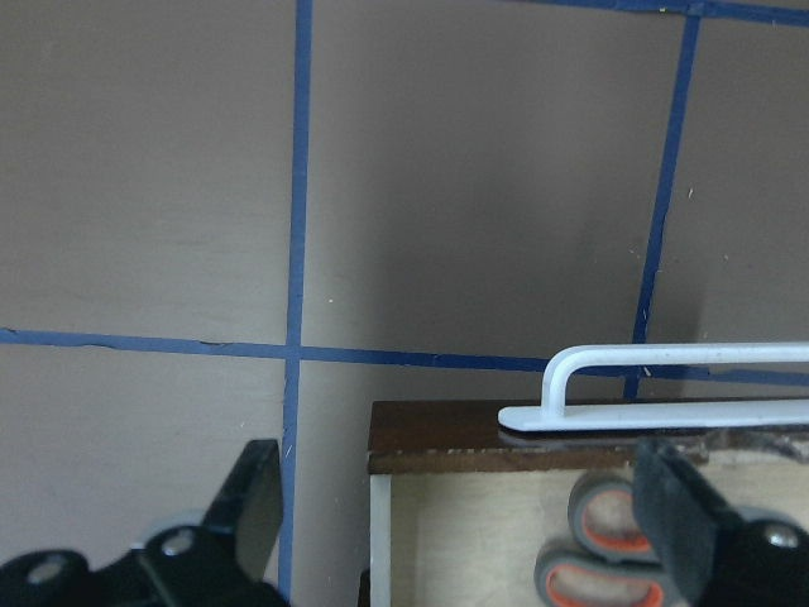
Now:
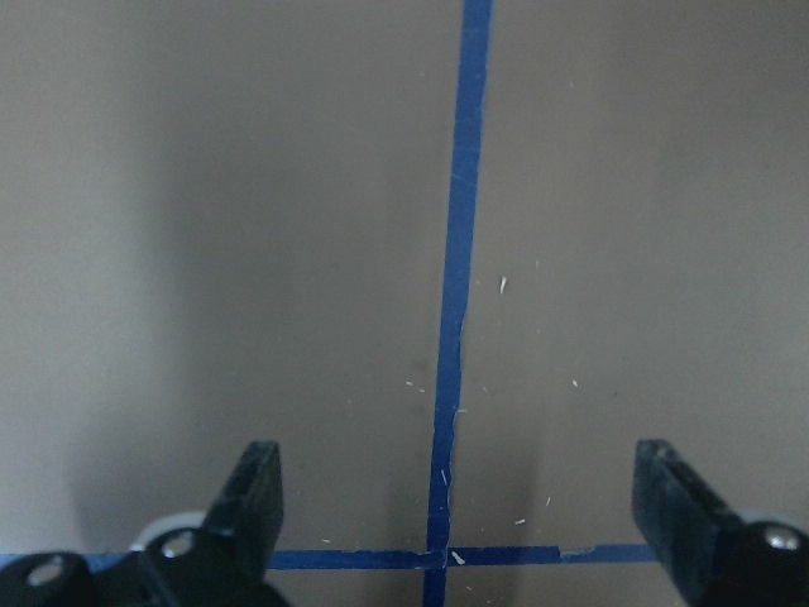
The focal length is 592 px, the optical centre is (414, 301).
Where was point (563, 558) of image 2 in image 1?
[711, 377]
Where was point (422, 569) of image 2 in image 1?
[624, 378]
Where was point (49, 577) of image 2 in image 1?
on the gripper
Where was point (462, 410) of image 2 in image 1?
[659, 271]
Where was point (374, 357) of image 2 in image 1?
[613, 234]
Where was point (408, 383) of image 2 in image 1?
[631, 251]
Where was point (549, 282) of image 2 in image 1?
[717, 194]
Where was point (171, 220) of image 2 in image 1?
[512, 146]
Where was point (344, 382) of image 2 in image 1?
[593, 248]
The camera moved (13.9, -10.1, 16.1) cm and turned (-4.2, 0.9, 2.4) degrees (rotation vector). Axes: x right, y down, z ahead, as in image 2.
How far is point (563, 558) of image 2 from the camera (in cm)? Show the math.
In image 1: (711, 377)
Lens distortion: small
With the camera's turn undone = (711, 377) rotated by (4.2, -0.9, -2.4) degrees = (700, 321)
Shift in y = 321 − 558 = -237 px
Pixels from centre = 321 − 301 = 20 px
Depth = (focal length × move down − pixels from centre × move ahead) ÷ shift = (592 × (-10.1) − 20 × 16.1) ÷ (-237) = (-5979.2 − 322) ÷ (-237) = -6301.2 ÷ (-237) = 26.6 cm
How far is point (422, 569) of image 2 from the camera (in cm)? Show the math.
In image 1: (624, 378)
Lens distortion: small
With the camera's turn undone = (624, 378) rotated by (4.2, -0.9, -2.4) degrees = (614, 325)
Shift in y = 325 − 569 = -244 px
Pixels from centre = 325 − 301 = 24 px
Depth = (focal length × move down − pixels from centre × move ahead) ÷ shift = (592 × (-10.1) − 24 × 16.1) ÷ (-244) = (-5979.2 − 386.4) ÷ (-244) = -6365.6 ÷ (-244) = 26.1 cm
